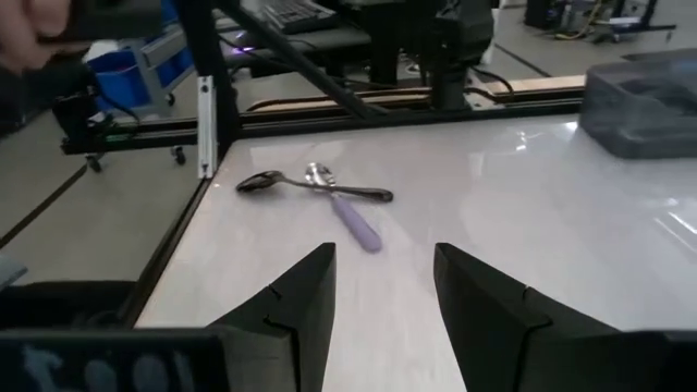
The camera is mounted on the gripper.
Question: What's the left-right separation from the fingertips to the silver spoon at pixel (326, 178)?
Answer: Probably 0.048m left.

Question: How much left-right adjustment before the fingers are lined up with the black spoon at pixel (256, 182)?
Answer: For the black spoon at pixel (256, 182): 0.137m left.

Question: Tool tip moves 0.2m along its heading. Still short of the black spoon at pixel (256, 182) afterwards? Write 1 for yes and 0 for no.
Answer: 1

Question: Distance the end effector must still advance to draw level with the silver spoon at pixel (326, 178)?
Answer: Looks like 0.355m.

